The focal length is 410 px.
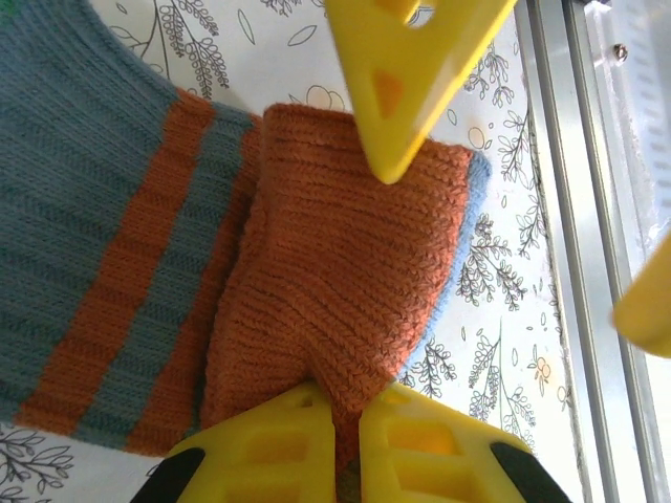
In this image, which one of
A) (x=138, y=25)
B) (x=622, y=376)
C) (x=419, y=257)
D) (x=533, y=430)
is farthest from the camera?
(x=622, y=376)

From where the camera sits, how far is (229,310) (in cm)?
8.6

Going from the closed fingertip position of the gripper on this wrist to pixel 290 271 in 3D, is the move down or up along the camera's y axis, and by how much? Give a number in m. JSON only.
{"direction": "up", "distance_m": 0.030}

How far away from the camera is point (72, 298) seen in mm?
81

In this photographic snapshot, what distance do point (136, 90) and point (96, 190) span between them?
0.082 feet

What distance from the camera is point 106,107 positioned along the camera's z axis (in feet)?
0.29

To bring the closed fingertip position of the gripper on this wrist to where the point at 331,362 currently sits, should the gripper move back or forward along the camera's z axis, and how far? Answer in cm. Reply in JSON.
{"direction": "back", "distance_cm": 1.8}

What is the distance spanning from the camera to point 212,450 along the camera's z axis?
6.4cm

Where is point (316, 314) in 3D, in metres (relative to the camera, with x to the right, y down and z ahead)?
(-0.004, 0.012, 0.078)

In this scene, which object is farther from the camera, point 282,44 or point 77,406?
point 282,44

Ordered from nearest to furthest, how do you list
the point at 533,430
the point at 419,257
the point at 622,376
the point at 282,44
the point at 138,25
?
the point at 419,257, the point at 138,25, the point at 282,44, the point at 533,430, the point at 622,376

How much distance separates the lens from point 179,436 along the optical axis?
0.279 ft

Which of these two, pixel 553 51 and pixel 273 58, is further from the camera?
pixel 553 51

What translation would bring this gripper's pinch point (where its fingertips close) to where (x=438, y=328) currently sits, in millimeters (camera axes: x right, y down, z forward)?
(32, -9, 44)

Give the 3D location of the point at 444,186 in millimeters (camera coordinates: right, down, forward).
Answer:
(20, -12, 76)

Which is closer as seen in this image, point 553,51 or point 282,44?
point 282,44

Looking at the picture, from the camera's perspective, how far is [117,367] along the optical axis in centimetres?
8.2

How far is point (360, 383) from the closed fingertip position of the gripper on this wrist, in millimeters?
22

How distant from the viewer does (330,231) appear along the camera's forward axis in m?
0.08

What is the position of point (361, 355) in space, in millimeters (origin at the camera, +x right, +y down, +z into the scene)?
(4, 19, 75)

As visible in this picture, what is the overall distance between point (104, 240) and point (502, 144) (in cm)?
15.2

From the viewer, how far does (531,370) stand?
0.515 feet

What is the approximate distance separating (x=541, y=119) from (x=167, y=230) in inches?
6.79

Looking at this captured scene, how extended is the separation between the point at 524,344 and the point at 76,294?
0.15 metres

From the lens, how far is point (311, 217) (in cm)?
8.1

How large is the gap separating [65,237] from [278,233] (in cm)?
4.3
